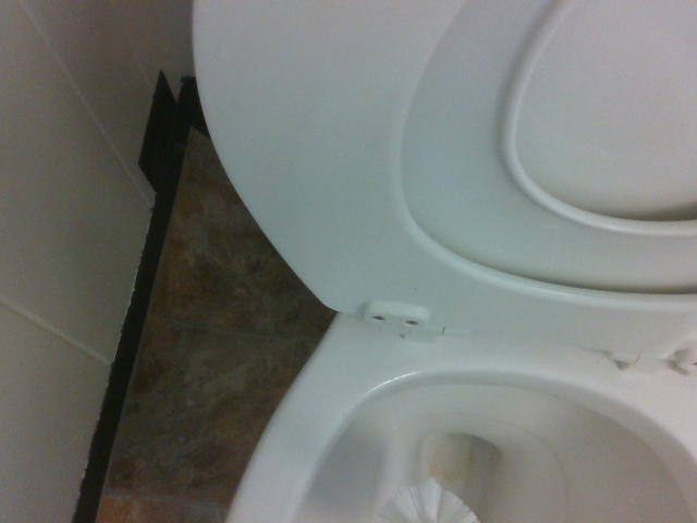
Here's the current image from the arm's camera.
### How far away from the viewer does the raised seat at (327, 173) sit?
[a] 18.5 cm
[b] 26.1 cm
[b]

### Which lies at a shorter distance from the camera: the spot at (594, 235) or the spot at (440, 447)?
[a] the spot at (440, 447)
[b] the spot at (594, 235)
[b]

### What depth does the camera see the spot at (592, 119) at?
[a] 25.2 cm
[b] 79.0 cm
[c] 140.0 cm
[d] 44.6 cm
[a]

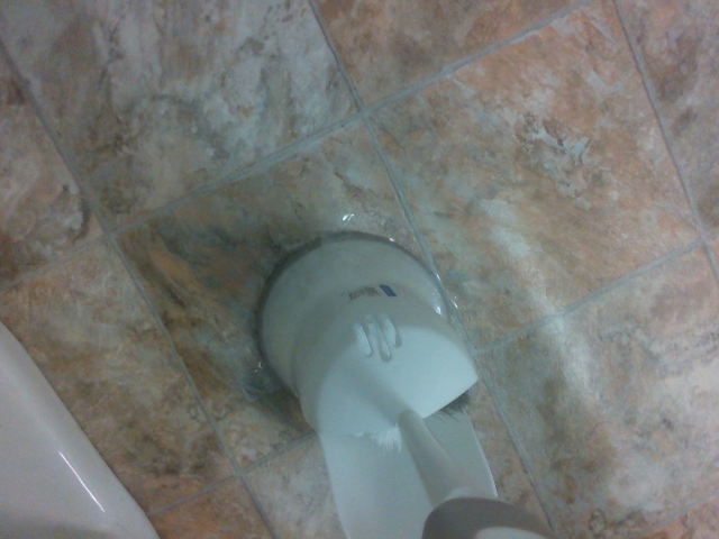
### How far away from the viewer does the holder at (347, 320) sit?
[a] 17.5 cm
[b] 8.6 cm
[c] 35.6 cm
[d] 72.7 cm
[c]

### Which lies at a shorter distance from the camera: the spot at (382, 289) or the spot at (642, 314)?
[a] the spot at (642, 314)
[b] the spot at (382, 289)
[b]

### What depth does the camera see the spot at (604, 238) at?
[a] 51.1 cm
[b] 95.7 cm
[a]

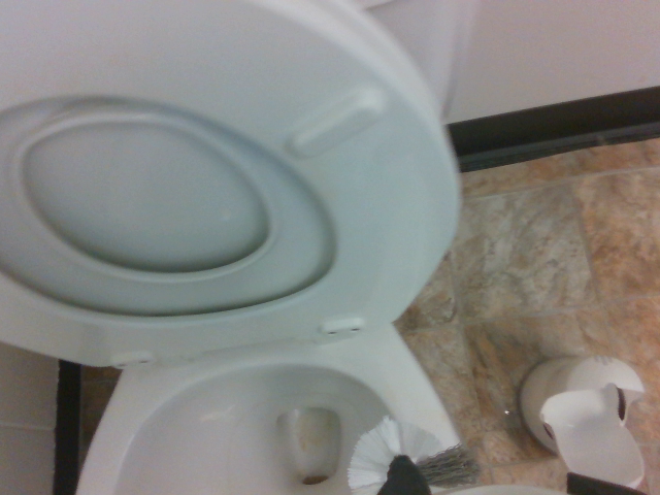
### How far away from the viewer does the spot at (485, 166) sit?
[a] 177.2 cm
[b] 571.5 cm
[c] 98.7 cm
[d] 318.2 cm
[c]

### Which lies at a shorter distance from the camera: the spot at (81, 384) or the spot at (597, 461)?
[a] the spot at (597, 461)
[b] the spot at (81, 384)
[a]

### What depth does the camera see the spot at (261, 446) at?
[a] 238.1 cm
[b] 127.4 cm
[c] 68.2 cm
[c]

